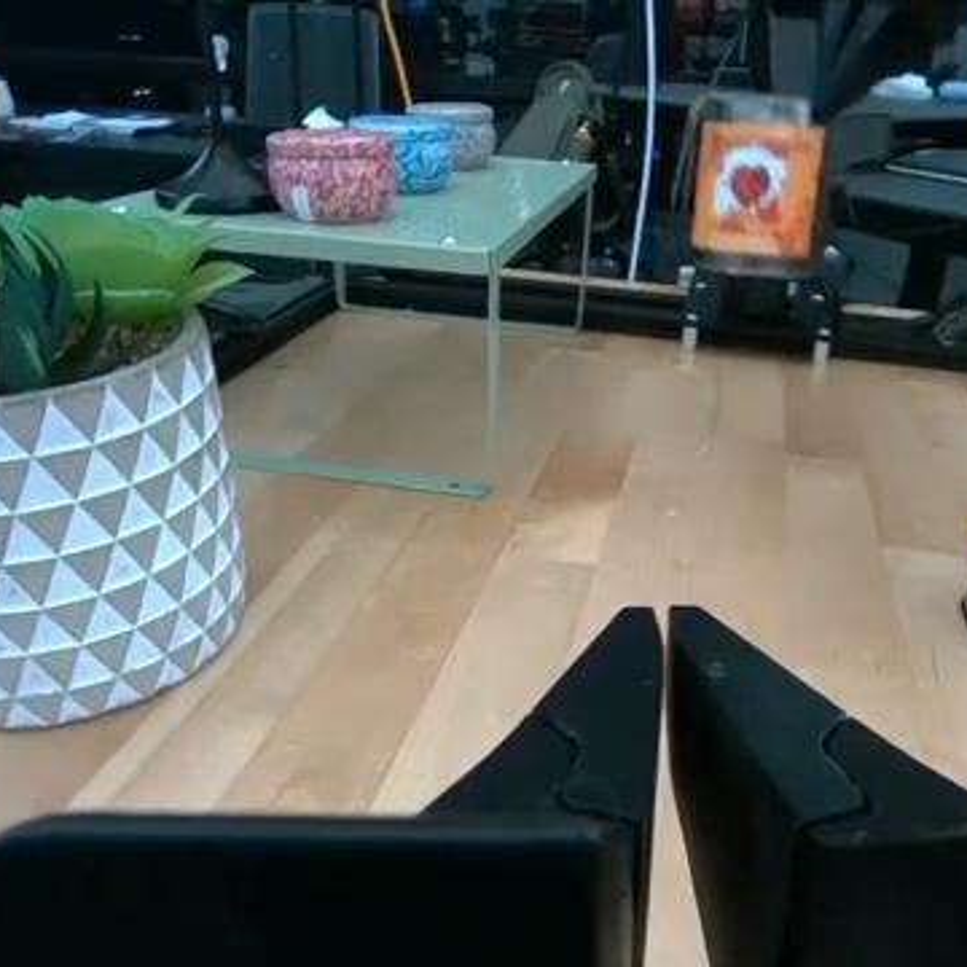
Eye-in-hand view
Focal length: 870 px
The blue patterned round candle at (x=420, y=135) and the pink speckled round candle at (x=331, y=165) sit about 114 mm from each other.
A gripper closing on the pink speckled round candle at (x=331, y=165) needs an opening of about 42 mm.
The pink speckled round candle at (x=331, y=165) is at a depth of 415 mm.
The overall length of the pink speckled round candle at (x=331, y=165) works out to 61 mm.
